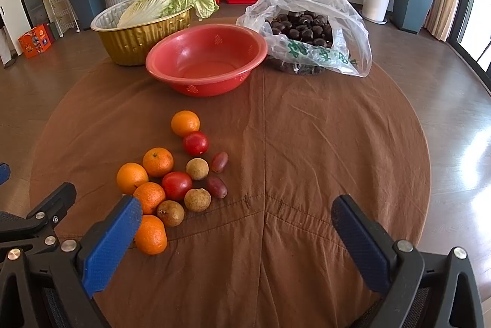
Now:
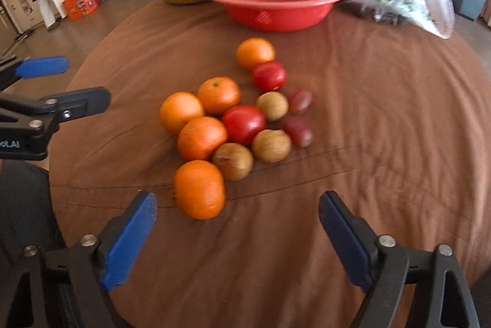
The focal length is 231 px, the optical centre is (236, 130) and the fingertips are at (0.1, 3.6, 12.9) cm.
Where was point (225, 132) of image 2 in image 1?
[164, 193]
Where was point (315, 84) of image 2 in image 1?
[233, 145]
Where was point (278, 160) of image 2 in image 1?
[203, 210]
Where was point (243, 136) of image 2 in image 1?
[177, 195]
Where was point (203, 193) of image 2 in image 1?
[152, 237]
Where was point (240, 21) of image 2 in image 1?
[175, 89]
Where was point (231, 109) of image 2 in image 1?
[167, 175]
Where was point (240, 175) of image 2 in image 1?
[176, 223]
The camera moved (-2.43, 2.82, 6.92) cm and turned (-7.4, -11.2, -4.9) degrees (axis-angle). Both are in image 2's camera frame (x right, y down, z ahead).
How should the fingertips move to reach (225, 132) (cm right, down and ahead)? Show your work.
Match in image 1: (164, 193)
Lens distortion: too large to triangulate
Depth by eye ~ 16.9 cm
Right of the camera = (x - centre x) * depth / focal length = (225 - 236) * 16.9 / 231 = -0.8 cm
Down from the camera = (y - centre y) * depth / focal length = (132 - 130) * 16.9 / 231 = 0.1 cm
Offset = (right, down, depth) - fingertips = (-0.8, 0.1, 16.9) - (0.1, 3.6, 12.9) = (-0.9, -3.5, 4.0) cm
If I closed now, would that point be between the fingertips? no
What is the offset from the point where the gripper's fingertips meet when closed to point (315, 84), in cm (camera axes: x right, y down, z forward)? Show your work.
Match in image 1: (233, 145)
Lens distortion: too large to triangulate
Depth by eye ~ 21.3 cm
Right of the camera ~ 7.7 cm
Down from the camera ~ -4.5 cm
Offset = (right, down, depth) - fingertips = (7.7, -4.5, 21.3) - (0.1, 3.6, 12.9) = (7.6, -8.1, 8.4) cm
If I closed now, would that point be between the fingertips? no
